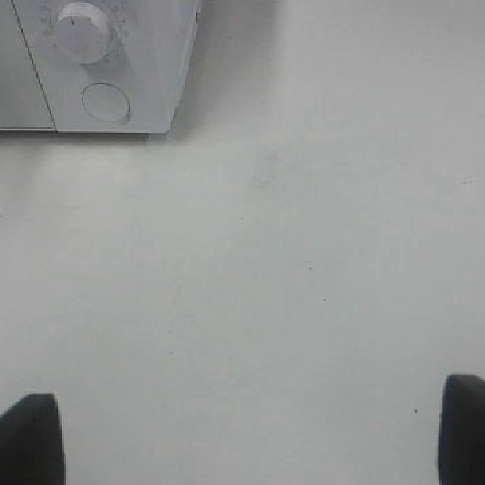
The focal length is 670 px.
How wide should I open the fingers to get around the round button @ [107, 103]?
35mm
Camera-to-microwave range?
475mm
Estimate the camera's range to the round button @ [107, 103].
511mm
